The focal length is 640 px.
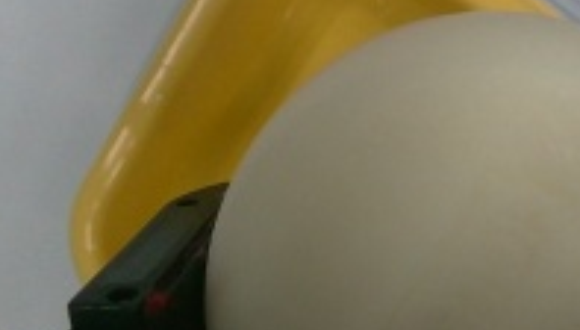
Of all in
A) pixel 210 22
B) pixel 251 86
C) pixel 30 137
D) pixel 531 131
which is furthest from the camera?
pixel 30 137

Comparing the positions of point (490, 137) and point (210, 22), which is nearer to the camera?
point (490, 137)

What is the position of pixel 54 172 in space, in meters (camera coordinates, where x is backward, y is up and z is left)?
(-0.167, -0.002, 0.056)

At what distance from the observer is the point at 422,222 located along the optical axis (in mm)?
68

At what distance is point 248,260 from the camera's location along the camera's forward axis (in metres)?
0.077

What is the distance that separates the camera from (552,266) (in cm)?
6.6

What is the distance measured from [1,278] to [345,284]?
0.438 ft

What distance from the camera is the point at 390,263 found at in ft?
0.229

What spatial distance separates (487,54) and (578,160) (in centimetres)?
1.5

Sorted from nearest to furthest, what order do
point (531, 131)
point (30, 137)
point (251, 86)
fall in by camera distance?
1. point (531, 131)
2. point (251, 86)
3. point (30, 137)

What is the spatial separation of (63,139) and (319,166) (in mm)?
107

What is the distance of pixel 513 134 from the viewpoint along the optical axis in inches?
2.56

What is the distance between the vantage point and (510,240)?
0.217 ft

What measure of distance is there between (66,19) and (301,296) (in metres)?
0.108

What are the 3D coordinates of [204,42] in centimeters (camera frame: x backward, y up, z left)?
(-11.2, 2.0, 1.3)

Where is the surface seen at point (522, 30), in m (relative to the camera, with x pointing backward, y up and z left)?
(-0.070, 0.015, -0.026)

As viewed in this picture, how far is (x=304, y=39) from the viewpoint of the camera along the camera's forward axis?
130 millimetres

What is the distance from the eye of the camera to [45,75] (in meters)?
0.162

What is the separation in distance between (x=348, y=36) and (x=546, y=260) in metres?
0.074

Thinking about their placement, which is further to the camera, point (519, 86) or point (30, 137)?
point (30, 137)

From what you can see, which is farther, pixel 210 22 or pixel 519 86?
pixel 210 22

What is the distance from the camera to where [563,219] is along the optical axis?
65 millimetres

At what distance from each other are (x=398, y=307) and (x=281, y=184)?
0.77 inches
